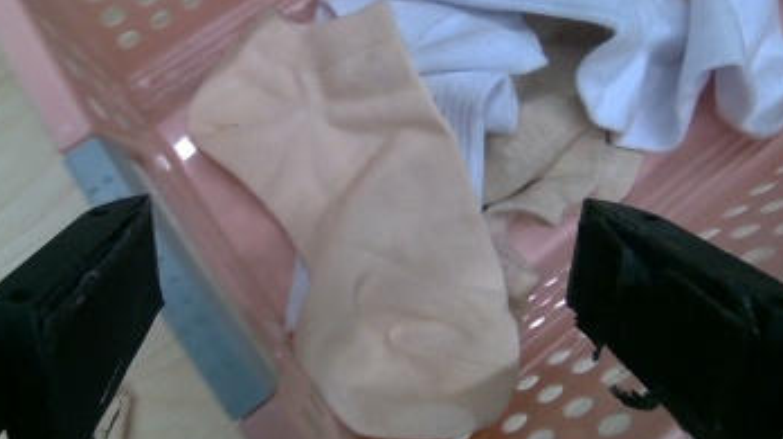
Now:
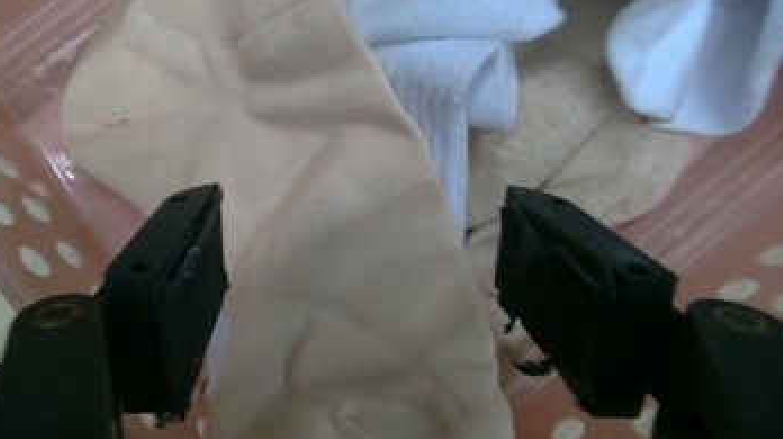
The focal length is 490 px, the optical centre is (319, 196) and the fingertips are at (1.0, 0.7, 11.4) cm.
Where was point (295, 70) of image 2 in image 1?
[366, 91]
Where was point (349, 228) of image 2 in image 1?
[401, 199]
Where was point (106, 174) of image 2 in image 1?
[222, 159]
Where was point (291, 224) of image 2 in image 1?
[358, 196]
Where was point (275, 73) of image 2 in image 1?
[351, 92]
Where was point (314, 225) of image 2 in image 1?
[375, 197]
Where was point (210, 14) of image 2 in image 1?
[303, 53]
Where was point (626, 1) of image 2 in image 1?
[587, 51]
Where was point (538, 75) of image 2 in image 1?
[532, 102]
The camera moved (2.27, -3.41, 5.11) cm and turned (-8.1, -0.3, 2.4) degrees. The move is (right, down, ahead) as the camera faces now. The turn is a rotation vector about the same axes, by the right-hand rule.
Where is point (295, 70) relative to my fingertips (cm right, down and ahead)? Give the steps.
In image 1: (366, 91)
Lens distortion: small
With the camera's turn undone = (366, 91) rotated by (8.1, 0.3, -2.4) degrees = (365, 14)
Parallax in x = 365 - 295 = 70 px
Pixels from centre = 365 - 319 = 46 px
Depth = (focal length * move right - pixels from centre * move ahead) / parallax = (490 * 2.27 - 46 * 5.11) / 70 = (1112.3 - 235.06) / 70 = 877.24 / 70 = 12.5 cm
Right of the camera = (x - centre x) * depth / focal length = (295 - 319) * 12.5 / 490 = -0.6 cm
Down from the camera = (y - centre y) * depth / focal length = (70 - 196) * 12.5 / 490 = -3.2 cm
Offset = (right, down, depth) - fingertips = (-0.6, -3.2, 12.5) - (1.0, 0.7, 11.4) = (-1.6, -3.9, 1.1) cm
Is that point where the fingertips would close? no
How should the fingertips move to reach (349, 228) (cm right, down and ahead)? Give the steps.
In image 1: (401, 199)
Lens distortion: small
With the camera's turn undone = (401, 199) rotated by (8.1, 0.3, -2.4) degrees = (403, 126)
Parallax in y = 126 - 228 = -102 px
Pixels from centre = 126 - 196 = -70 px
Depth = (focal length * move down - pixels from centre * move ahead) / parallax = (490 * (-3.41) - (-70) * 5.11) / (-102) = (-1670.9 - (-357.7)) / (-102) = -1313.2 / (-102) = 12.9 cm
Right of the camera = (x - centre x) * depth / focal length = (349 - 319) * 12.9 / 490 = 0.8 cm
Down from the camera = (y - centre y) * depth / focal length = (228 - 196) * 12.9 / 490 = 0.8 cm
Offset = (right, down, depth) - fingertips = (0.8, 0.8, 12.9) - (1.0, 0.7, 11.4) = (-0.2, 0.1, 1.5) cm
Is that point where the fingertips would close? maybe
